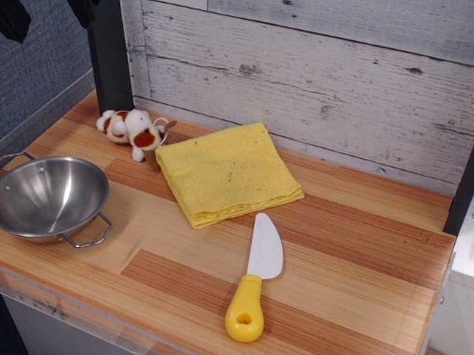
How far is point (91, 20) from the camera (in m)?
0.379
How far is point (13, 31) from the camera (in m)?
0.392
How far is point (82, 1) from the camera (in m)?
0.364
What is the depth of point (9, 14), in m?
0.390
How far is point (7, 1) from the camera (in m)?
0.388
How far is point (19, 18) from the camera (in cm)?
40.0
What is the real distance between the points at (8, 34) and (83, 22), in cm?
5.6
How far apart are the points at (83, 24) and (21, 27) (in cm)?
5.2
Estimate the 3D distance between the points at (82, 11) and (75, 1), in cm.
0.9
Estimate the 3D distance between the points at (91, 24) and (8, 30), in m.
0.059
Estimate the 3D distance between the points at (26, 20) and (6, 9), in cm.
2.4
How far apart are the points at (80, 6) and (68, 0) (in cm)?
0.8
